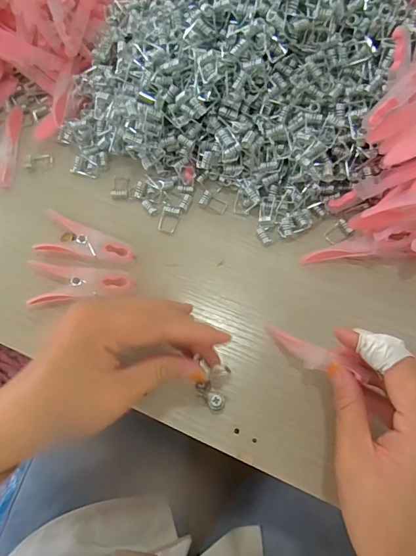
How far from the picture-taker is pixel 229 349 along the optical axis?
0.967 ft

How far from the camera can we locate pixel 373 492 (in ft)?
0.662

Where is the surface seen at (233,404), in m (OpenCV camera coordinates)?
(0.018, 0.088, 0.281)

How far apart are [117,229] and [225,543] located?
1.072 ft

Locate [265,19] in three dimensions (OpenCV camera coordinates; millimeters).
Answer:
(42, -187, 292)

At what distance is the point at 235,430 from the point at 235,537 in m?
0.214

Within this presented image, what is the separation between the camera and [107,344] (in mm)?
213

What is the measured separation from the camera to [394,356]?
213mm

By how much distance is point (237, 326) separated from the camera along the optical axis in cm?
30.2

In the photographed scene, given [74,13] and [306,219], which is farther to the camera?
[74,13]

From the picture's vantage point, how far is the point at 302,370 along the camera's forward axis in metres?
0.287

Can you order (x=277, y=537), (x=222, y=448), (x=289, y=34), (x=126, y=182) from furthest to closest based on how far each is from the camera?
1. (x=277, y=537)
2. (x=126, y=182)
3. (x=289, y=34)
4. (x=222, y=448)

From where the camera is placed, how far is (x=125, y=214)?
33.7 centimetres

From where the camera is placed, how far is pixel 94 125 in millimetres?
348

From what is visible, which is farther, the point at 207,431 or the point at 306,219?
the point at 306,219

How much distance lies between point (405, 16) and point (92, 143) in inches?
10.43

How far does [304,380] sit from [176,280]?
12.0cm

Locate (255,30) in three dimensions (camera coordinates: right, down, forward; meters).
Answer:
(0.035, -0.180, 0.292)

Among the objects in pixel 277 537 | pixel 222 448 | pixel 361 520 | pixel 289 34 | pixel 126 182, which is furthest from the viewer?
pixel 277 537

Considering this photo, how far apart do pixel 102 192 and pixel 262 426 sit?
22.8 cm

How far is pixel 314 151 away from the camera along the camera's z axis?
30.3 cm

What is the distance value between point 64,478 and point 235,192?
34.7cm

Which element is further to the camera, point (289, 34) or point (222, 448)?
point (289, 34)
